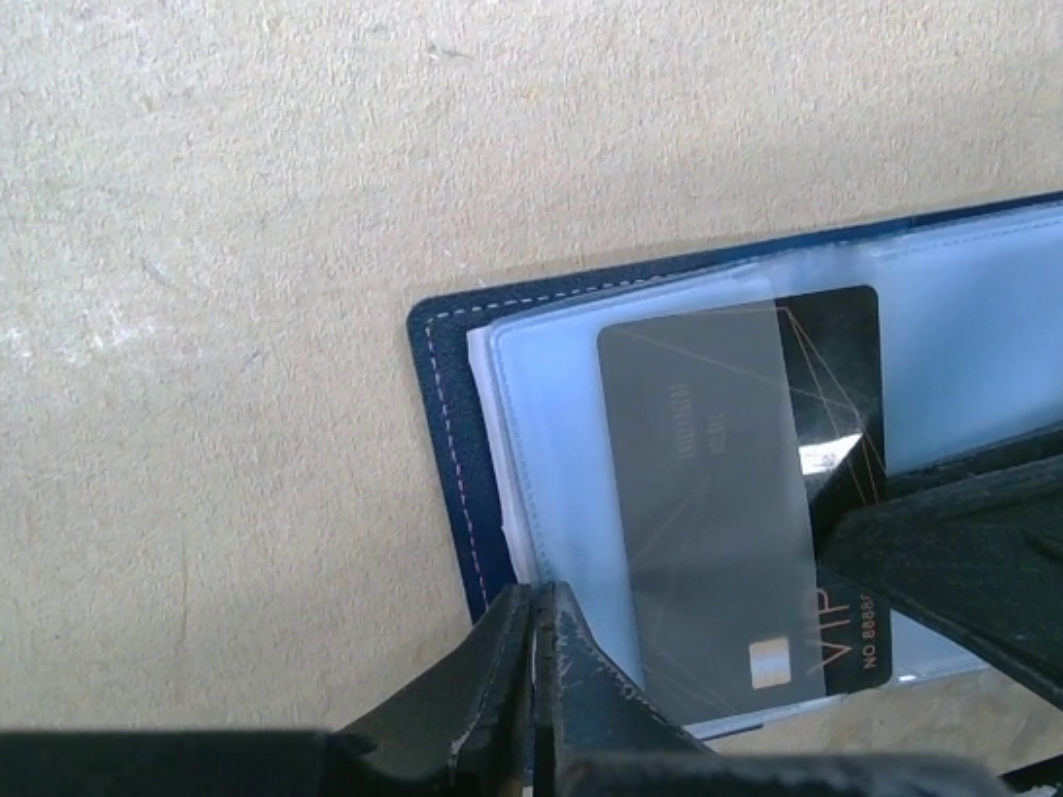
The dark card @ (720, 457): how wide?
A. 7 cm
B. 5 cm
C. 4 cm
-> B
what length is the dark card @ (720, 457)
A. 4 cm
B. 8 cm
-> B
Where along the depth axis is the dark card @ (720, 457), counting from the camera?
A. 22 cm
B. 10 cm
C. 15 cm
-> C
